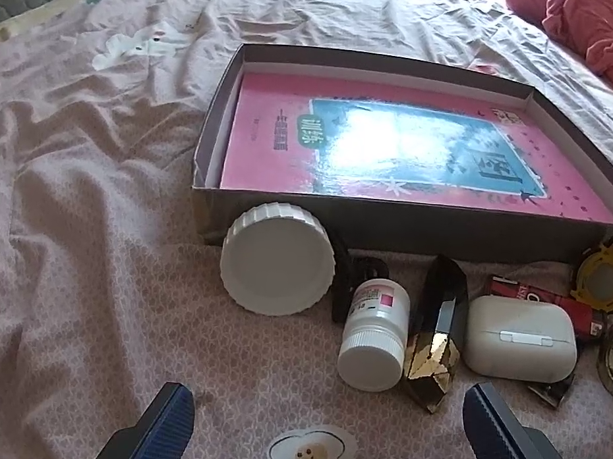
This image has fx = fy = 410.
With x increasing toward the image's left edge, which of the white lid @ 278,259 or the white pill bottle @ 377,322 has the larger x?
The white lid.
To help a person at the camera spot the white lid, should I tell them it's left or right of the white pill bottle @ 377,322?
Left.
